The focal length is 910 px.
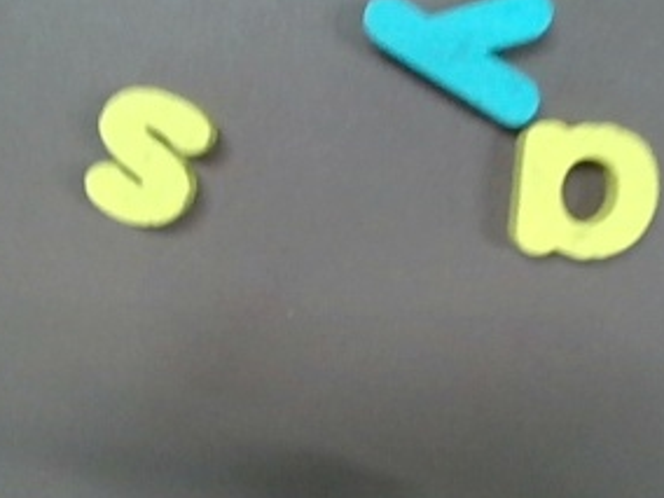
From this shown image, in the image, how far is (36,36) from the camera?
0.560 ft

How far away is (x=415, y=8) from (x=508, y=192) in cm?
3.9

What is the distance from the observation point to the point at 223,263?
6.88 inches

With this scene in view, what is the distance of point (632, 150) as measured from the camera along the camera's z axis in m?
0.162

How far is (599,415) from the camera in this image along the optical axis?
0.175m

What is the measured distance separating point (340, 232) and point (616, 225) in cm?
5.1

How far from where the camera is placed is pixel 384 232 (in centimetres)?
17.3

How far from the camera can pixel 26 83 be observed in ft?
0.564

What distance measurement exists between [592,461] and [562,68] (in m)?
0.076

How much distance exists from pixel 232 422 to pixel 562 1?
10.2 cm

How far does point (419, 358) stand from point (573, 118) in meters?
0.054

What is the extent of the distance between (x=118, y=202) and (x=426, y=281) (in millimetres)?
59

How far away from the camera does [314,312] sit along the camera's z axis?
0.175m

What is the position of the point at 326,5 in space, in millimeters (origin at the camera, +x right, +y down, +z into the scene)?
(-1, -45, 168)

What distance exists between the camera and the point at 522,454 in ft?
0.581

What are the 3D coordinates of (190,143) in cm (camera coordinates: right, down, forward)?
(-2.5, -1.9, 16.4)

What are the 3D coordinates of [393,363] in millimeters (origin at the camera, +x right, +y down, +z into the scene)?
(12, 22, 176)

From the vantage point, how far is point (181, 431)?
0.589 ft
